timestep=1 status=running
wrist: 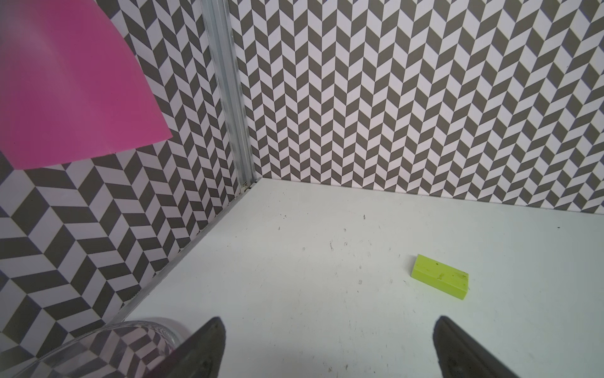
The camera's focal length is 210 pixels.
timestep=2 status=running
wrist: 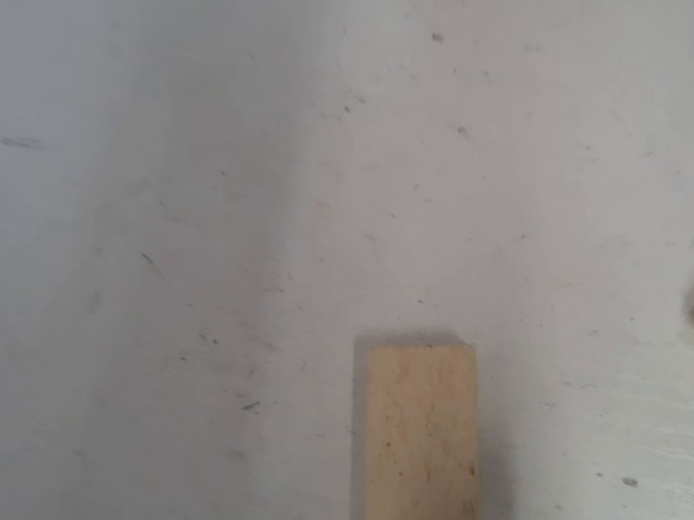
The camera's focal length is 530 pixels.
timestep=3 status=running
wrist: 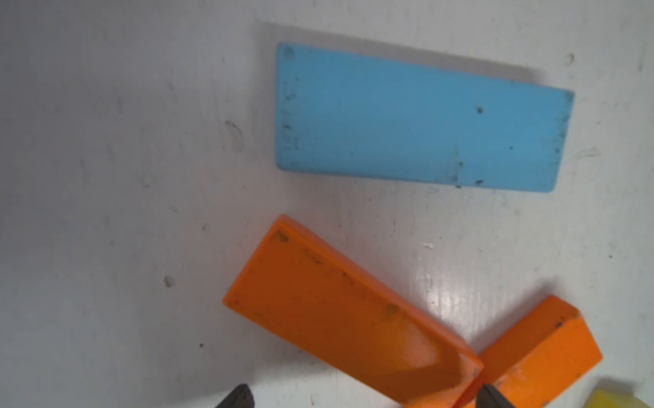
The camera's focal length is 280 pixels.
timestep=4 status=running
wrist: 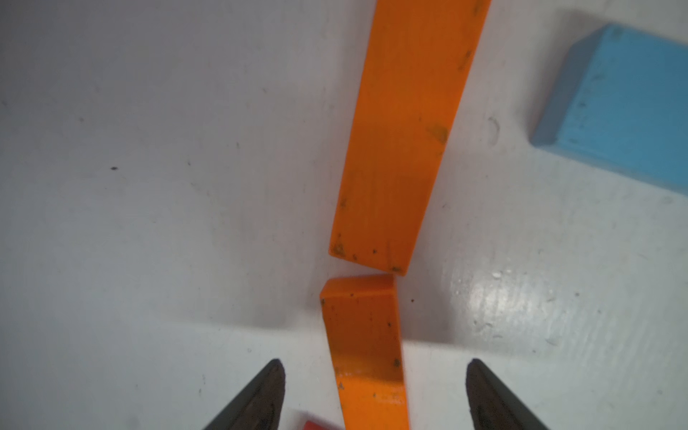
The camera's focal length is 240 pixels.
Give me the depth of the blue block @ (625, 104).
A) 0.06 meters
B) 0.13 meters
A) 0.06 meters
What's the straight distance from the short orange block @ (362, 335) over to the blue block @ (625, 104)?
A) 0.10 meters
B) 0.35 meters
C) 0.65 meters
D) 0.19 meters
A) 0.10 meters
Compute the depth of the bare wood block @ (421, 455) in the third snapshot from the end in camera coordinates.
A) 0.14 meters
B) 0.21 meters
A) 0.14 meters
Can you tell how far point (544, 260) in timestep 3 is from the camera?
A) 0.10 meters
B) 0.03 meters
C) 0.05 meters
A) 0.10 meters
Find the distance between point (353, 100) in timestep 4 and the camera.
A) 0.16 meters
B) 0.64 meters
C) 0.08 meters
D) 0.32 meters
C) 0.08 meters
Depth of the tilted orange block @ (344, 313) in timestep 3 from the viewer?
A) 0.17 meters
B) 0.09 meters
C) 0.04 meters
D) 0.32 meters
B) 0.09 meters
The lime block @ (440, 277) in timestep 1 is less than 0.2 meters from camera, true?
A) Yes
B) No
B) No
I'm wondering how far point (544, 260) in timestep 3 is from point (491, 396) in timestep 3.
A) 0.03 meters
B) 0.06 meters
B) 0.06 meters
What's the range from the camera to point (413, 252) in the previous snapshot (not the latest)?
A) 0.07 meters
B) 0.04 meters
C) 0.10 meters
C) 0.10 meters
